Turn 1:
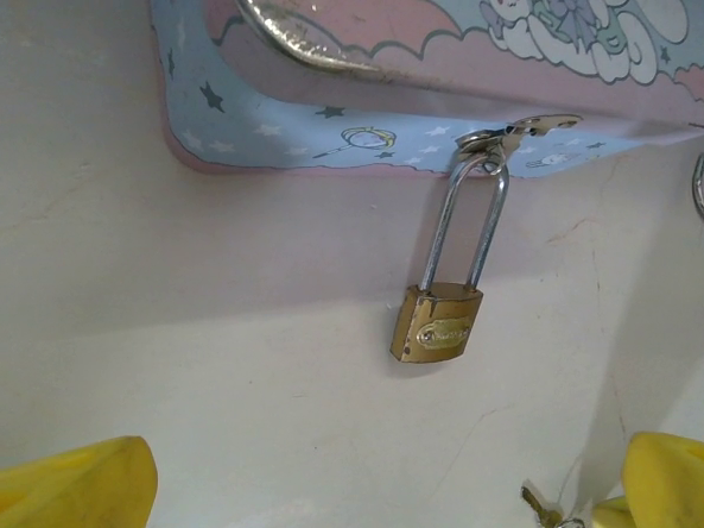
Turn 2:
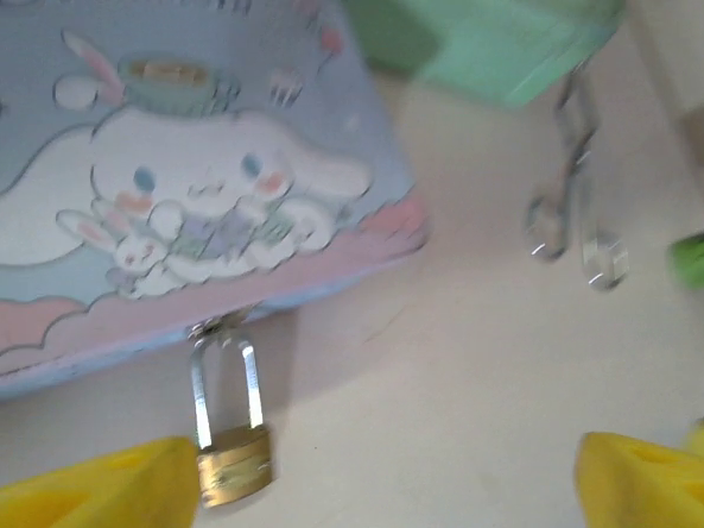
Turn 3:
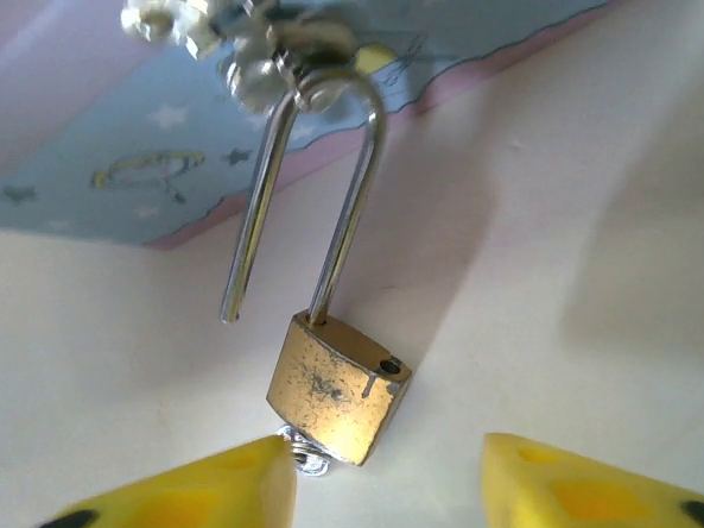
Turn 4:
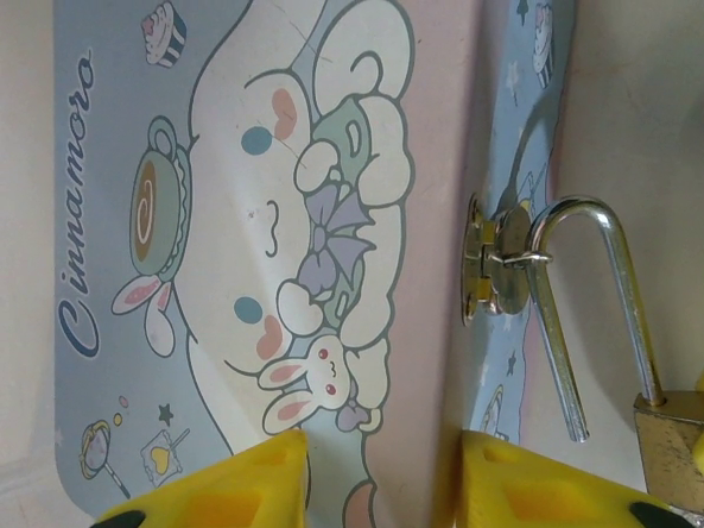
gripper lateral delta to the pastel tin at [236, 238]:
3 centimeters left
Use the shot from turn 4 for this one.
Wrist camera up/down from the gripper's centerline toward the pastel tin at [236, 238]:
up
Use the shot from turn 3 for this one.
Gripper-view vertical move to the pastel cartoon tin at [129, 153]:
up
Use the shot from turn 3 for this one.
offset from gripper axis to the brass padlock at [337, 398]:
1 centimeter left; 0 centimeters up
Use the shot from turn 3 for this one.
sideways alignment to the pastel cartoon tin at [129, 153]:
5 centimeters left
